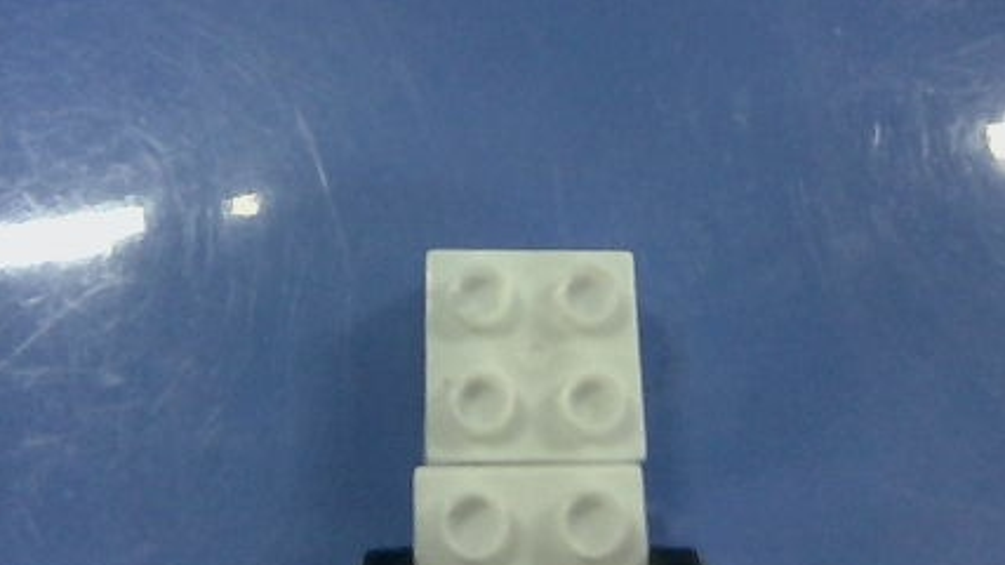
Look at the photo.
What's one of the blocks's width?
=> 31 millimeters.
